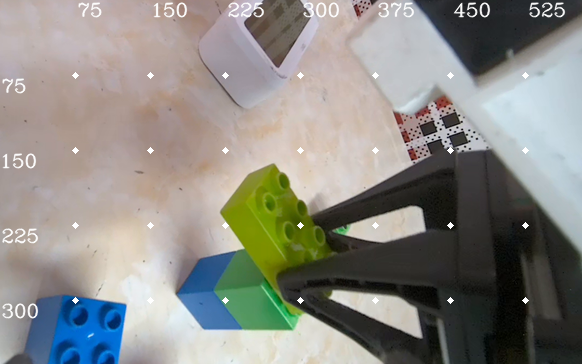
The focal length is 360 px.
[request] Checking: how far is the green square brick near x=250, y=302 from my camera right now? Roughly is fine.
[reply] 20 cm
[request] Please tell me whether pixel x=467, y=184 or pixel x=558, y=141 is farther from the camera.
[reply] pixel x=467, y=184
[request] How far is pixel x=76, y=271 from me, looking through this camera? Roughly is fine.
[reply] 18 cm
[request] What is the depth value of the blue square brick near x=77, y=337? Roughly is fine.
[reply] 14 cm
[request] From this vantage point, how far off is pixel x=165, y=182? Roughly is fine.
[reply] 25 cm
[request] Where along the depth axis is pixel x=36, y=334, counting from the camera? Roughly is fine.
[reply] 15 cm
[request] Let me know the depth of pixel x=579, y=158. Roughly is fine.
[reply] 13 cm
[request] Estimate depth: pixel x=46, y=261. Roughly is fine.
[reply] 17 cm
